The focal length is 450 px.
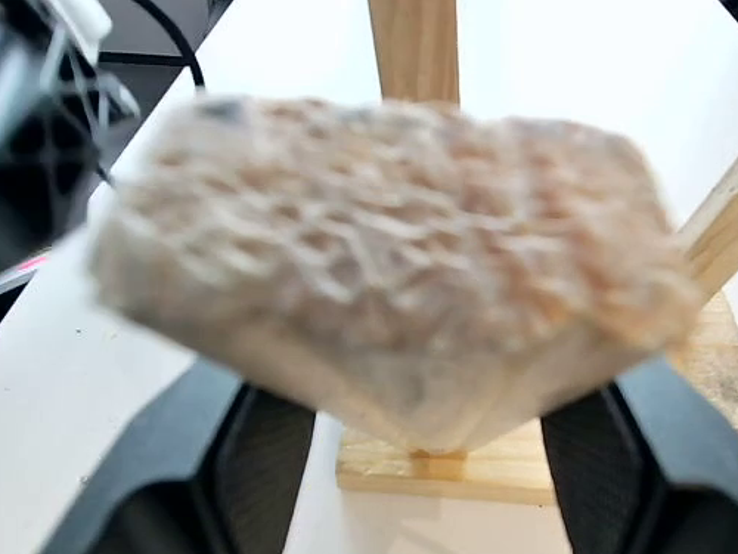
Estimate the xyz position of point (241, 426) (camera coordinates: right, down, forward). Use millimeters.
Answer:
(-18, 21, 65)

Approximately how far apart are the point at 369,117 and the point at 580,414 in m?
0.057

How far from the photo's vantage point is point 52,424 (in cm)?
26.9

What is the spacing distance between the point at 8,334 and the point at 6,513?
0.116 meters

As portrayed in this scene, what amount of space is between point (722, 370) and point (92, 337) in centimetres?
37.0

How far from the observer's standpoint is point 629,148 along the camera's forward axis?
6.3 centimetres

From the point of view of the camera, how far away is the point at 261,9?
0.581m

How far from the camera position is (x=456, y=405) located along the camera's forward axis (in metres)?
0.064

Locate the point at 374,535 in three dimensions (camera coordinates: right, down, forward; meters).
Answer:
(0.003, 0.126, 0.219)

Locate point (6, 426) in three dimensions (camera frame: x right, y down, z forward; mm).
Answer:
(-202, 84, 271)

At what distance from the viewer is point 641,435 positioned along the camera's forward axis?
57 mm

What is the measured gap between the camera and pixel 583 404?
0.225 ft

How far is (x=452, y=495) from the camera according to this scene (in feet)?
0.733

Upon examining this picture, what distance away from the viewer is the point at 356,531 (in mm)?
221

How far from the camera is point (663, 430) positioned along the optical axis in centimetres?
5.7

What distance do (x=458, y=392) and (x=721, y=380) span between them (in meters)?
0.234

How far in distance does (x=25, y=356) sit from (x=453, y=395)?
1.068 ft
